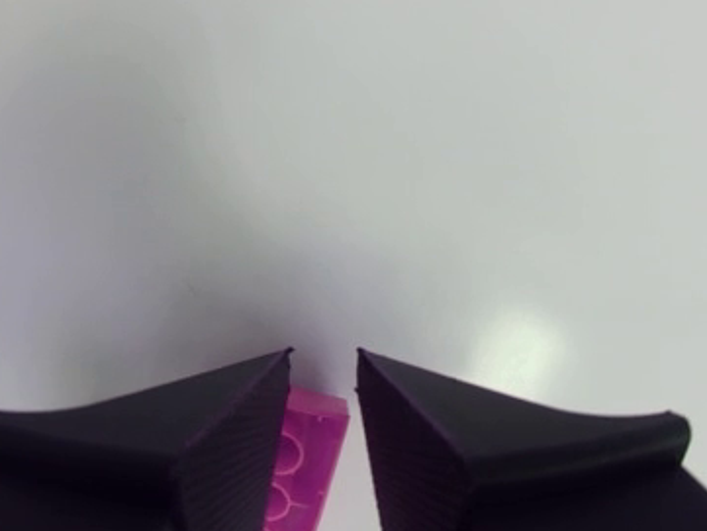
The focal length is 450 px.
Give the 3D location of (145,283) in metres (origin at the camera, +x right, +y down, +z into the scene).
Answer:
(-0.066, 0.006, 0.131)

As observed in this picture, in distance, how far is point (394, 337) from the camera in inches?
5.34

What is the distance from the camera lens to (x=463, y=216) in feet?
0.453

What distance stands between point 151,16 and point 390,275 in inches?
5.00

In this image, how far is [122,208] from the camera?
0.431ft

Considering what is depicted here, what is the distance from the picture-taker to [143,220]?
132mm

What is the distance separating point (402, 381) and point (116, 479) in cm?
6.1

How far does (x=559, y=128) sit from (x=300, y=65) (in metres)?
0.092

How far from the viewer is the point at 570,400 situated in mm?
139

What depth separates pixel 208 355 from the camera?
132 mm

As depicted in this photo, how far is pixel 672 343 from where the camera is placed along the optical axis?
14.2cm

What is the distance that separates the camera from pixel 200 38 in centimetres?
13.4

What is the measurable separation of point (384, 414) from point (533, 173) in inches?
3.73

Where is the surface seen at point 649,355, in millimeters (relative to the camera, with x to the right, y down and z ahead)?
(113, 36, 141)

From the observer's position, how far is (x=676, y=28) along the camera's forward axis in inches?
5.82

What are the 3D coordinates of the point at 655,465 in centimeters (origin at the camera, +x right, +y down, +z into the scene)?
(4.3, 2.9, 4.8)

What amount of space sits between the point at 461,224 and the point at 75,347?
0.443 feet

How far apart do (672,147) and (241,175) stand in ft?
0.552
